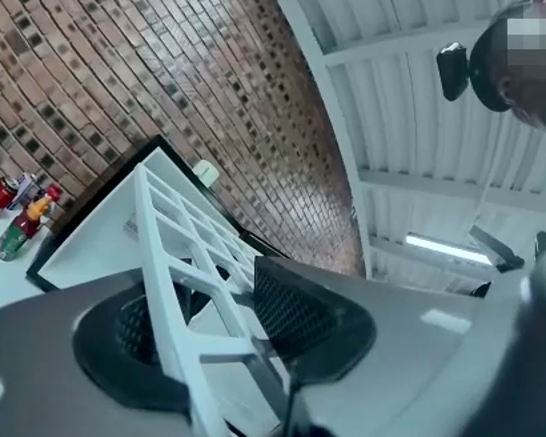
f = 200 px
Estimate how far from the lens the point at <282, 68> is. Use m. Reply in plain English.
Close to 1.031 m.
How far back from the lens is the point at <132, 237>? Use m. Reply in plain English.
About 0.580 m from the camera.
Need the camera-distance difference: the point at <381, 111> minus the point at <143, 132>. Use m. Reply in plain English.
The gap is 1.119 m.
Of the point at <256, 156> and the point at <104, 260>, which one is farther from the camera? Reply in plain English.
I think the point at <256, 156>.
